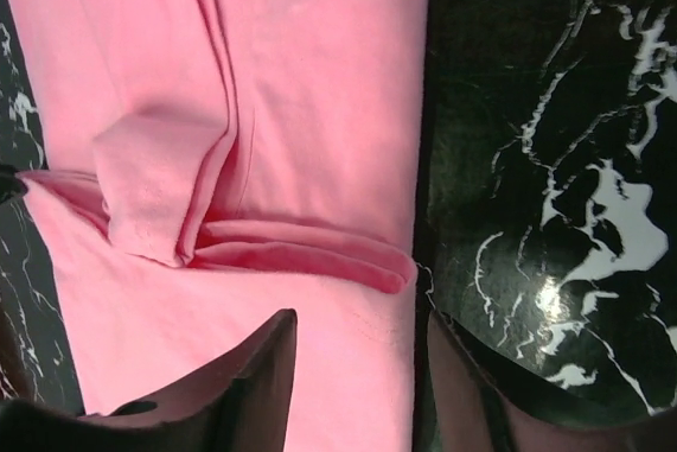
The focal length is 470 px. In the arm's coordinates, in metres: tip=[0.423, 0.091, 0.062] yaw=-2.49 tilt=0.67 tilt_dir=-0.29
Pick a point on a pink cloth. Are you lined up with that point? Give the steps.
Pink cloth: pixel (231, 112)
Where the gripper would land if lowered vertically: (391, 291)
Offset right in the picture ≈ -0.076 m
Offset up in the picture ≈ 0.062 m
Picture right, in the arm's axes = (cos(yaw), sin(yaw)) = (cos(-2.49), sin(-2.49)) = (-0.795, -0.606)
Picture up, in the arm's axes = (-sin(yaw), cos(yaw)) = (0.606, -0.795)
Move = offset right × picture right + offset up × picture up = -0.076 × (-0.795, -0.606) + 0.062 × (0.606, -0.795) = (0.098, -0.003) m
Goal = tip + move = (0.423, 0.091) + (0.098, -0.003) = (0.521, 0.088) m
Distance to move = √(0.098² + (-0.003)²) = 0.098 m
Lined up (within 0.02 m)? 0.098 ≥ 0.02, so no
